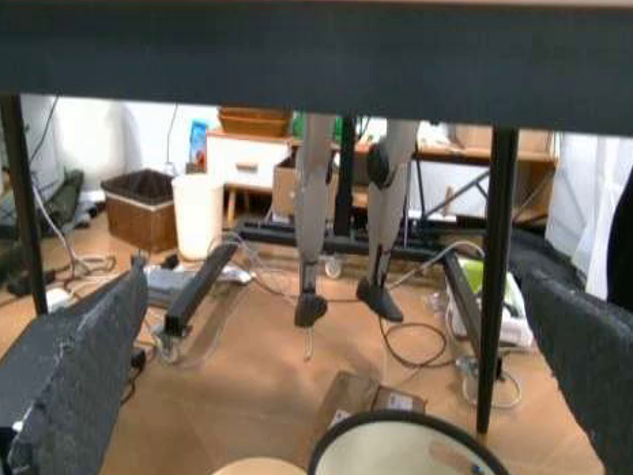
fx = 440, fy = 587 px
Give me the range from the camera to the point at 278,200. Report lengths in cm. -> 229.2 cm
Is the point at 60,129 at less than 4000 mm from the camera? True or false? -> true
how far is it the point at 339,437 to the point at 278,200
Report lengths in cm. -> 179.8 cm
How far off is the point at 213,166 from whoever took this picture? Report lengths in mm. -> 2529 mm
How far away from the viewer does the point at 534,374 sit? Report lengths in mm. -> 1536 mm
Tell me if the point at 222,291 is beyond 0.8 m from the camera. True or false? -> true
